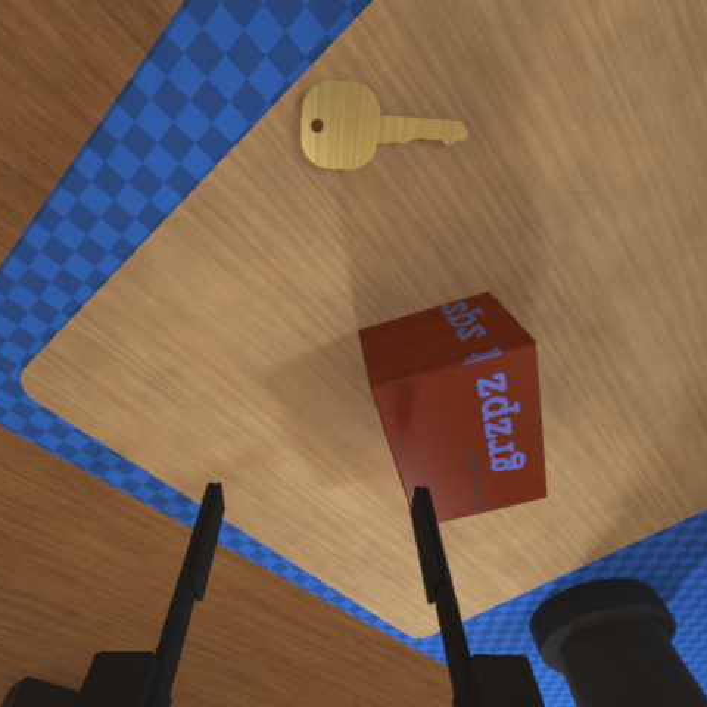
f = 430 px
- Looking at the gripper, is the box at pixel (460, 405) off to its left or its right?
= right
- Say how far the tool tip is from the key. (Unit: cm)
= 12.4
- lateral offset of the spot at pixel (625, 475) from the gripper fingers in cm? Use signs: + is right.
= +16.4
